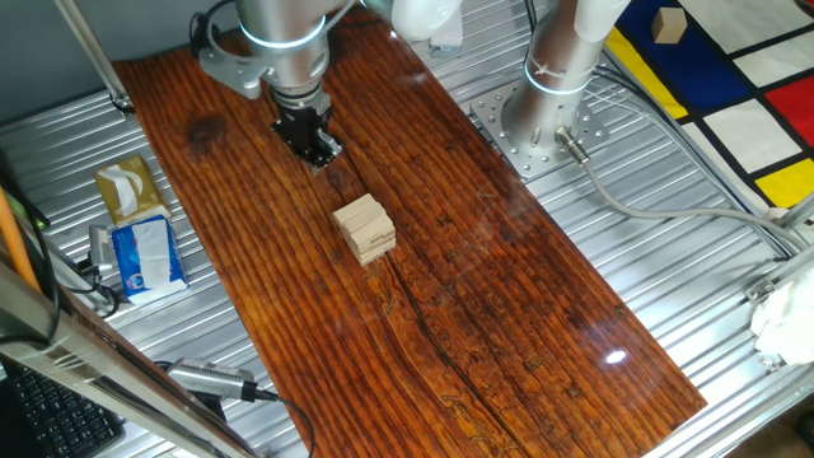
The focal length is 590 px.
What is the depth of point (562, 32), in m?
0.967
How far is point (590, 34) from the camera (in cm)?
95.3
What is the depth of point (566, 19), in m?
0.944
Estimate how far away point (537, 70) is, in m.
1.064
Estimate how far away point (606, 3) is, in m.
0.887
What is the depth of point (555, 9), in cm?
96.0
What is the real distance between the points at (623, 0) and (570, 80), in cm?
17.1
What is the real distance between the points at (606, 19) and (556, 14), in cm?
8.0
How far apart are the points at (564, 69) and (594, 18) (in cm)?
12.5
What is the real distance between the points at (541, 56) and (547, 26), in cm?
5.8
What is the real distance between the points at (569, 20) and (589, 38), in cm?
4.9
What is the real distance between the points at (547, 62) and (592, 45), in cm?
8.2
